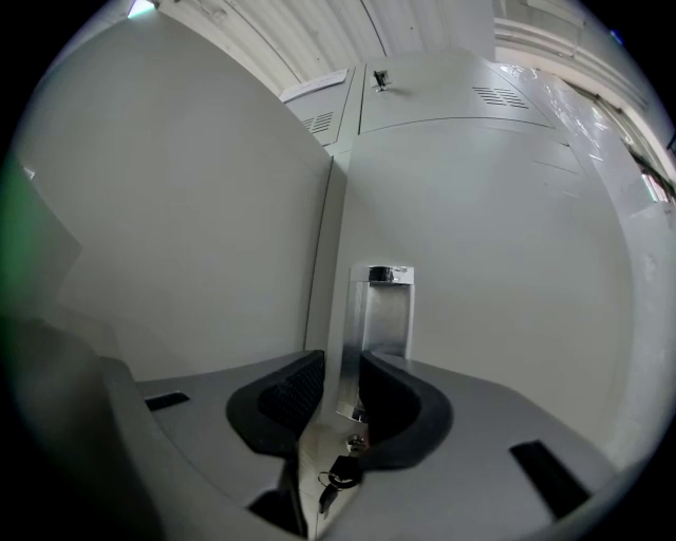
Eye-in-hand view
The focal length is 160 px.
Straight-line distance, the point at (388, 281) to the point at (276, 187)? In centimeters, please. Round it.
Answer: Around 11 cm, point to point.
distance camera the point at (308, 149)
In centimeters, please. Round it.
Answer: About 14 cm from the camera.
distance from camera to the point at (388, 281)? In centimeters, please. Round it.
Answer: It's 10 cm away.
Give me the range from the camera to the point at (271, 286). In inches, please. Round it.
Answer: 4 in or so.
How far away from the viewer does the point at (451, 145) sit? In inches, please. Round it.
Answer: Depth: 5 in.
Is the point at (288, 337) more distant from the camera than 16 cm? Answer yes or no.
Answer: no
